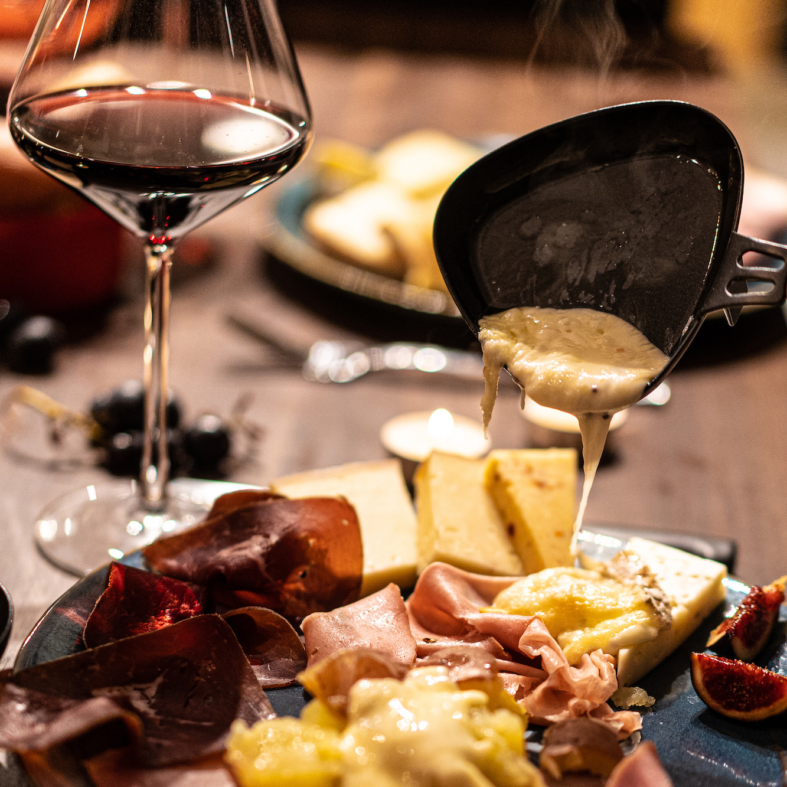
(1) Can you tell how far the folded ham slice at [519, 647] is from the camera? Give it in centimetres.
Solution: approx. 41.7 cm
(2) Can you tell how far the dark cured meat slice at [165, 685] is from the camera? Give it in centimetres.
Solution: approx. 39.0 cm
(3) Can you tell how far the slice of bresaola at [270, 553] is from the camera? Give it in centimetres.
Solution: approx. 45.2 cm
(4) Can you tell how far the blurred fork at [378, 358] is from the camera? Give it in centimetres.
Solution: approx. 69.7 cm
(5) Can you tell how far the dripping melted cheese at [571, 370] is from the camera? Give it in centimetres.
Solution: approx. 41.3 cm
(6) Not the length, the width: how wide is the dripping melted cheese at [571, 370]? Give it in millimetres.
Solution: approx. 50 mm
